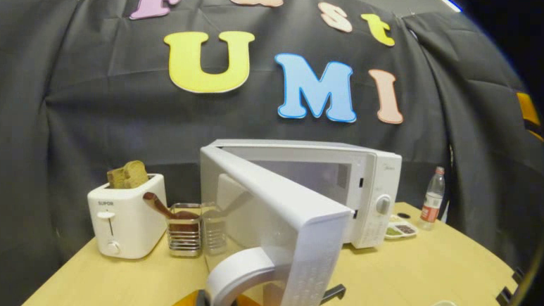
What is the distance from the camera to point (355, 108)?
96.2 cm

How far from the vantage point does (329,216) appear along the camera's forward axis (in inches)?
3.90

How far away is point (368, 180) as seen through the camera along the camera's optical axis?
1.562 feet

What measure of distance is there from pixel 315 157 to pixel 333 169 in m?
0.15

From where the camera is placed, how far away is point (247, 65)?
816mm

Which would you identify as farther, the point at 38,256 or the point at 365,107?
the point at 365,107

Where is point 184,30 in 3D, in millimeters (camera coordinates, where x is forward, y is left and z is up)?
(734, 298, 581)

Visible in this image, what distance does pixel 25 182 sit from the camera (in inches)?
15.23

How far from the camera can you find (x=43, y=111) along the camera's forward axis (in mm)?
496

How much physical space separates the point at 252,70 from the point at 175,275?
0.80 meters

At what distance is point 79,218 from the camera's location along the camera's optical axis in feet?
1.96

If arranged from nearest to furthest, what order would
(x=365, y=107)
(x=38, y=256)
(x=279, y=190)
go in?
(x=279, y=190) → (x=38, y=256) → (x=365, y=107)

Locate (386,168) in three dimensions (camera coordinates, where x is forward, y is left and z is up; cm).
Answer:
(46.0, -26.0, -2.5)

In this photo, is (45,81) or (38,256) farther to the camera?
(45,81)

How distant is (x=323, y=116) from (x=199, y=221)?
70.0 cm

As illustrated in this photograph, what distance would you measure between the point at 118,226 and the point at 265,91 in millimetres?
716

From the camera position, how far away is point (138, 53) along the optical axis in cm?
67.2

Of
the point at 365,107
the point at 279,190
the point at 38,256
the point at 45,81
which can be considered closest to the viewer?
the point at 279,190

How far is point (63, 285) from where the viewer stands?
0.669 feet

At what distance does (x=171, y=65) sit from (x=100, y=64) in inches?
11.19

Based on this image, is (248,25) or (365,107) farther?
(365,107)

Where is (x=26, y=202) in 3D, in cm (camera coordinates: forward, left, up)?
(37.5, 77.0, -13.1)

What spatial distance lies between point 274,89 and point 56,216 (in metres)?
1.04
